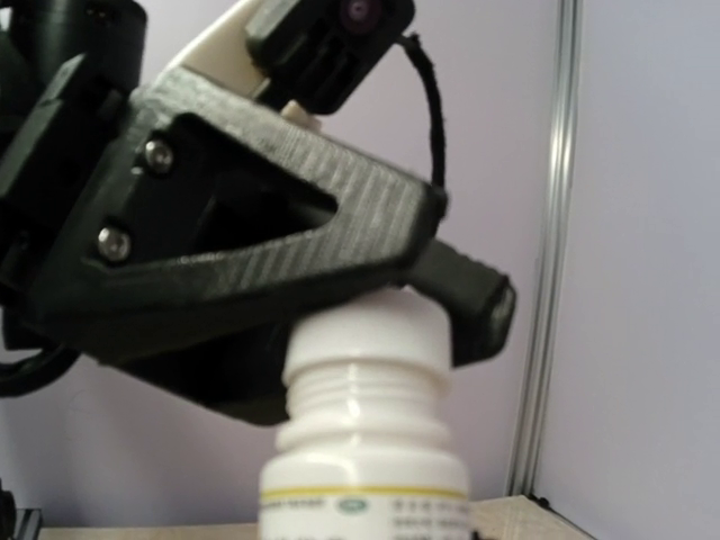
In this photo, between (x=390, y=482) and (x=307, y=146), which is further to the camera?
(x=307, y=146)

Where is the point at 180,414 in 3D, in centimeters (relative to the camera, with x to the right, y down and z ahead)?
(-22.6, 18.7, 71.6)

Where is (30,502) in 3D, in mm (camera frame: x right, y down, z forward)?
(-417, 299, 651)

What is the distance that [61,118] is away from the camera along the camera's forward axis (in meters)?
0.122

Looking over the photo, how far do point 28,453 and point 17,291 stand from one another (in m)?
0.669

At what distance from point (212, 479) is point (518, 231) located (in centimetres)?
59.0

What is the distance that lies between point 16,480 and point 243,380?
688 millimetres

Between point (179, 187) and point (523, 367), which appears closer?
point (179, 187)

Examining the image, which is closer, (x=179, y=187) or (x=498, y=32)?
(x=179, y=187)

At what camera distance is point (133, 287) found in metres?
0.098

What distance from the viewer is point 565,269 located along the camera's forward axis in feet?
2.927

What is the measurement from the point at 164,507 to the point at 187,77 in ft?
2.385

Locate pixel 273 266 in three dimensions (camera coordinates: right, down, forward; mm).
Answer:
(-13, -1, 91)

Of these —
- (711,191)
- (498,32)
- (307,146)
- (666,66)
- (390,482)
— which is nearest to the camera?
(390,482)

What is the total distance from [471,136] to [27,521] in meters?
0.806

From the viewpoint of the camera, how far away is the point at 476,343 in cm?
10.8

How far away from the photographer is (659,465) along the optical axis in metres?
0.678

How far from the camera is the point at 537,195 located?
0.902 meters

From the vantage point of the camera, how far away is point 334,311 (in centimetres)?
9.2

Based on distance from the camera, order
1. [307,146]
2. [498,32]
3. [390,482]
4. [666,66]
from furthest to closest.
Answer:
[498,32]
[666,66]
[307,146]
[390,482]

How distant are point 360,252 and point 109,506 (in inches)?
29.60

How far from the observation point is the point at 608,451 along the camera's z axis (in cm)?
76.7

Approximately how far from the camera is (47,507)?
0.659 metres
